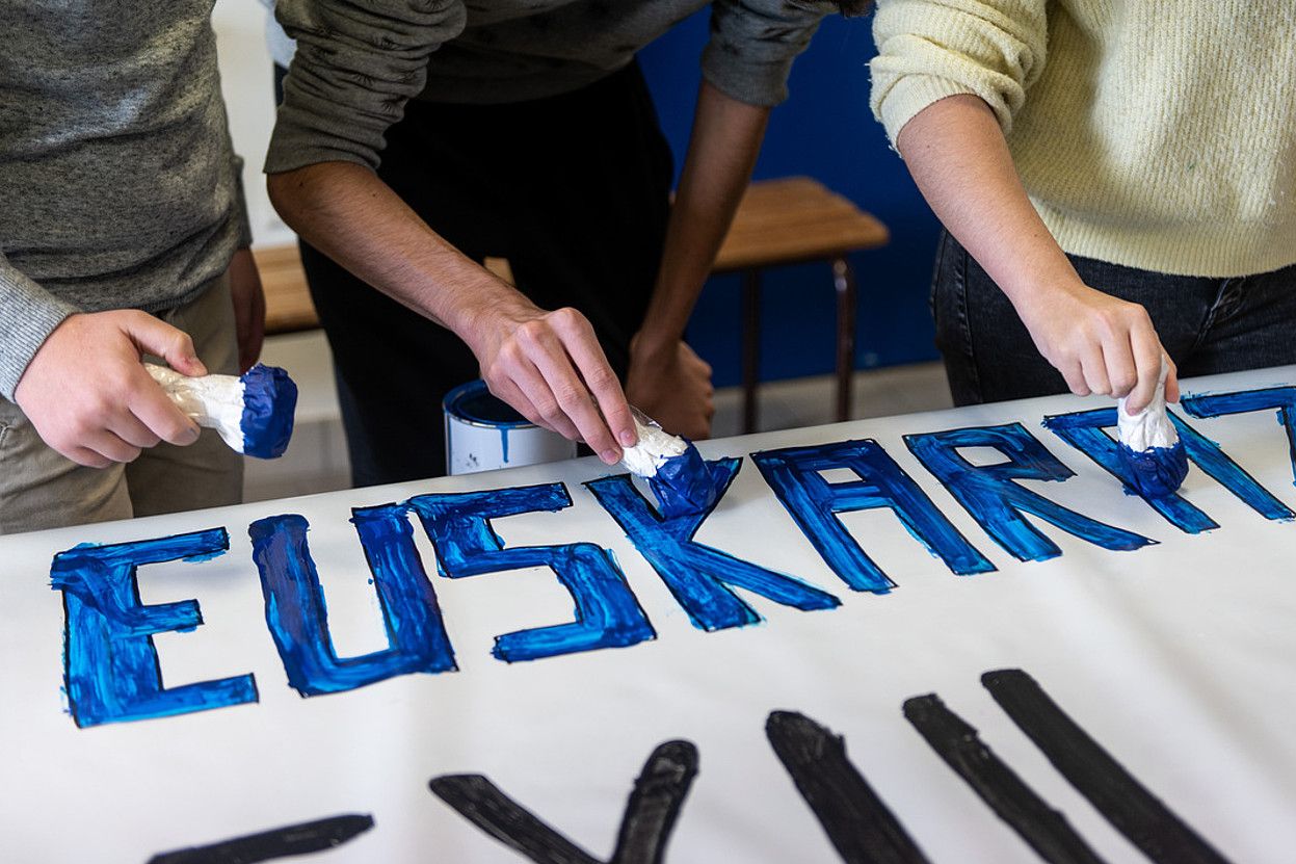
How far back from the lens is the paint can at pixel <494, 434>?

1.49 m

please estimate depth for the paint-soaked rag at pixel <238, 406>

1.31 m

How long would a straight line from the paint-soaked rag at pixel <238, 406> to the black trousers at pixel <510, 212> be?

0.57 m

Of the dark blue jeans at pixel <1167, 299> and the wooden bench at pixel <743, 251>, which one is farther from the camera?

The wooden bench

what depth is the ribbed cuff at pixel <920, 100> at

1.49 m

